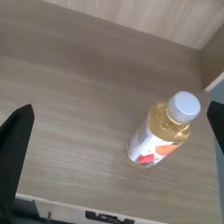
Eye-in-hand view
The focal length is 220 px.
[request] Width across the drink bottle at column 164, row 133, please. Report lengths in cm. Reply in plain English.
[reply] Best guess: 6.5 centimeters.
